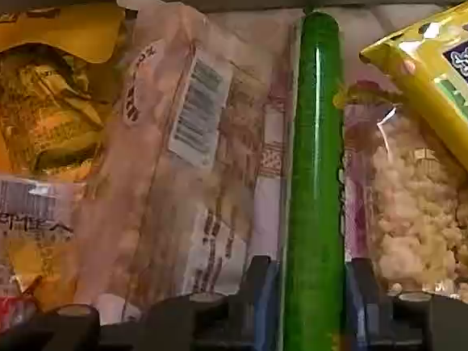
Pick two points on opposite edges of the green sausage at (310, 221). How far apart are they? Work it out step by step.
True size ≈ 1.6 cm
Endpoints: (283, 221), (343, 223)
Size in the image = √((343 − 283)² + (223 − 221)²) = 60 px
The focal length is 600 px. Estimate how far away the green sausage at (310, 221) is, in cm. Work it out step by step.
Depth = focal length × true size / size in the image = 600 × 1.6 / 60 = 16.0 cm
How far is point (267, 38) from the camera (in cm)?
20.8
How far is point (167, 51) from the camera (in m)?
0.155
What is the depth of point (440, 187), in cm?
16.5
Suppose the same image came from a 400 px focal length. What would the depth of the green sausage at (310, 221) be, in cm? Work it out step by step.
Depth = focal length × true size / size in the image = 400 × 1.6 / 60 = 10.7 cm
